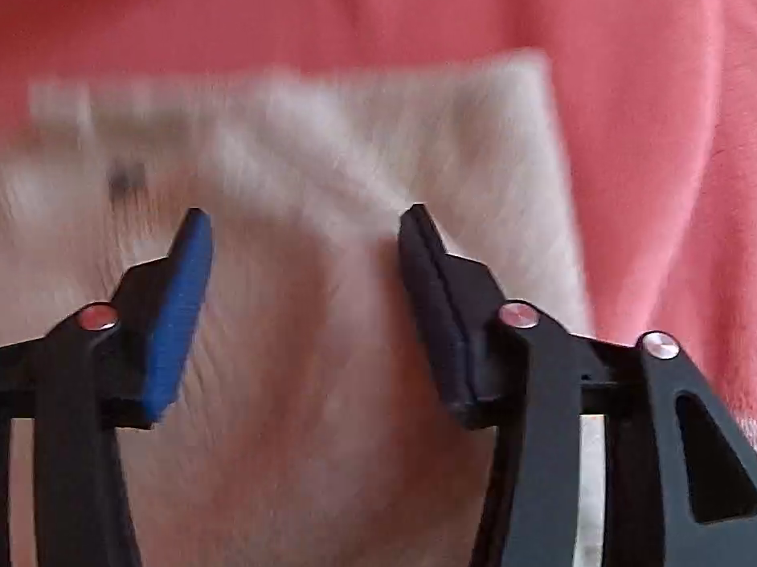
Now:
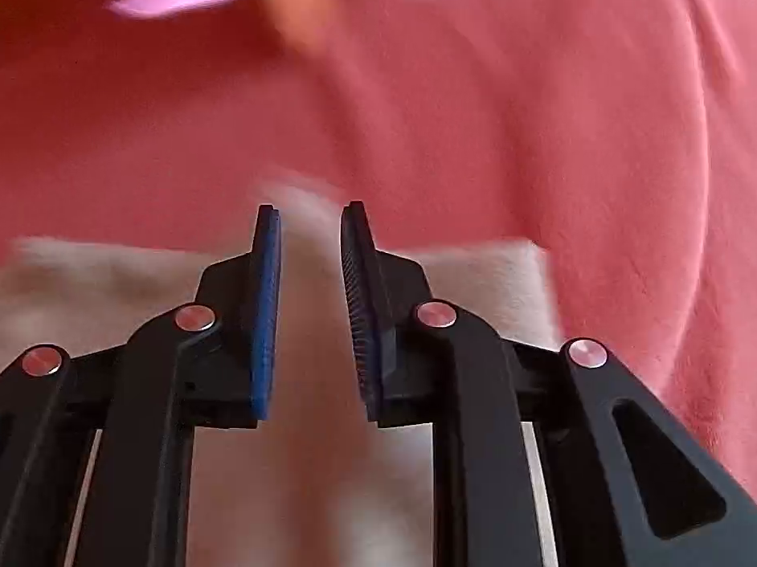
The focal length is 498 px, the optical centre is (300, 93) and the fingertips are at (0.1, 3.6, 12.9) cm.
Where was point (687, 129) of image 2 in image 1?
out of view
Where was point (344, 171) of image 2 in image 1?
[345, 23]
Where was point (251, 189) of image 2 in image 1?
[257, 44]
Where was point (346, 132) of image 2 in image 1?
out of view
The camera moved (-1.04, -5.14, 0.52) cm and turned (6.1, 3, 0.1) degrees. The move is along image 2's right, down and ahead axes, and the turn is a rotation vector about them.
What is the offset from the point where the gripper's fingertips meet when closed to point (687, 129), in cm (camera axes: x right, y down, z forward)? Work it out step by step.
Same point in image 1: out of view, so can't triangulate
Depth by eye ≈ 17.7 cm
Right of the camera ≈ 17.8 cm
Down from the camera ≈ 1.6 cm
From the fingertips = (right, down, depth) - fingertips = (17.8, 1.6, 17.7) - (0.1, 3.6, 12.9) = (17.7, -2.0, 4.8) cm
Would the fingertips close on that exact spot? no
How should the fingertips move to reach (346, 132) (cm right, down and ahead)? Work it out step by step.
Same point in image 1: out of view, so can't triangulate
Depth by eye ≈ 23.0 cm
Right of the camera = (x - centre x) × depth / focal length = (346 - 300) × 23.0 / 498 = 2.1 cm
Down from the camera = (y - centre y) × depth / focal length = (132 - 93) × 23.0 / 498 = 1.8 cm
From the fingertips = (right, down, depth) - fingertips = (2.1, 1.8, 23.0) - (0.1, 3.6, 12.9) = (2.0, -1.8, 10.1) cm
Would the fingertips close on that exact spot? no
